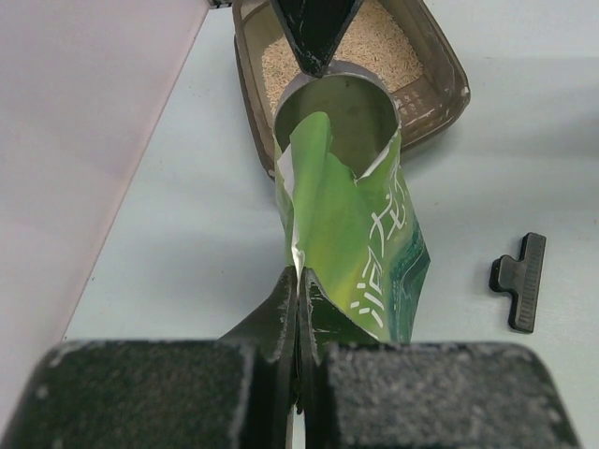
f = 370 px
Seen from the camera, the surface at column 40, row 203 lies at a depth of 19.9 inches.
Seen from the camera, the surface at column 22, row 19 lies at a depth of 18.1 inches.
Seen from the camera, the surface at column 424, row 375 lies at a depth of 1.3 inches.
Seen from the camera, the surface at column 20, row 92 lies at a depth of 18.4 inches.
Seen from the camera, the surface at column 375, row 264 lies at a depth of 9.0 inches.
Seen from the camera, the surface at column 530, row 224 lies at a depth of 15.3 inches.
